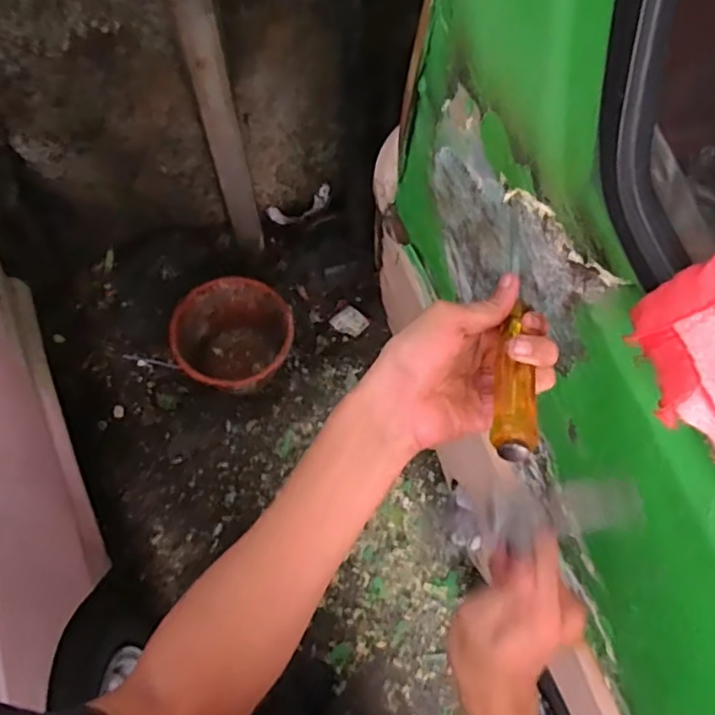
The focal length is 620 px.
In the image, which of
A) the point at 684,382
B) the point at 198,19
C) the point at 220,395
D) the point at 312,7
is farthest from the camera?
the point at 220,395

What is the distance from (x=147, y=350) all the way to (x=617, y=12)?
145.2 cm

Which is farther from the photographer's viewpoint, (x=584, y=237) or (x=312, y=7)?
(x=312, y=7)

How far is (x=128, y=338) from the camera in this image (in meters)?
1.595

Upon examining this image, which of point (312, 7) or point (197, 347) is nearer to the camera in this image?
point (312, 7)

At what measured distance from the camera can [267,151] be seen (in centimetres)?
155.3

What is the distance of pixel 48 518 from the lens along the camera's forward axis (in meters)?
0.908

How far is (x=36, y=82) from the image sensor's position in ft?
3.811

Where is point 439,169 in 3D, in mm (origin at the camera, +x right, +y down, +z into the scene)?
(80, -184, 611)

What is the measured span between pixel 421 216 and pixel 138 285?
106.9cm

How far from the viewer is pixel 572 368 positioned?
1.611ft

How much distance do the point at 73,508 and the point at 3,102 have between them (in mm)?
761

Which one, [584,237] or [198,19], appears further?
[198,19]

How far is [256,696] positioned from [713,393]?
326 mm

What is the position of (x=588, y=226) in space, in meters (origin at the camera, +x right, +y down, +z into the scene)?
(0.158, -0.089, 0.426)

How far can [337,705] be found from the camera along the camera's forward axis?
128.4 cm

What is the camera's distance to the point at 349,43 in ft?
3.717

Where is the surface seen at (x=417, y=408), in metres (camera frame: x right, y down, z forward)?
(0.036, 0.030, 0.369)

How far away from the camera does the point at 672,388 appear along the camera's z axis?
361 mm

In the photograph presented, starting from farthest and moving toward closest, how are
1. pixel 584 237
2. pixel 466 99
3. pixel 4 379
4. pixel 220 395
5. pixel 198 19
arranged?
pixel 220 395, pixel 198 19, pixel 4 379, pixel 466 99, pixel 584 237

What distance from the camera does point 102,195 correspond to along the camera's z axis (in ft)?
4.920

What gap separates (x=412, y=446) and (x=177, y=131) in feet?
4.084

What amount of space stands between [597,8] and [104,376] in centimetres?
147.1
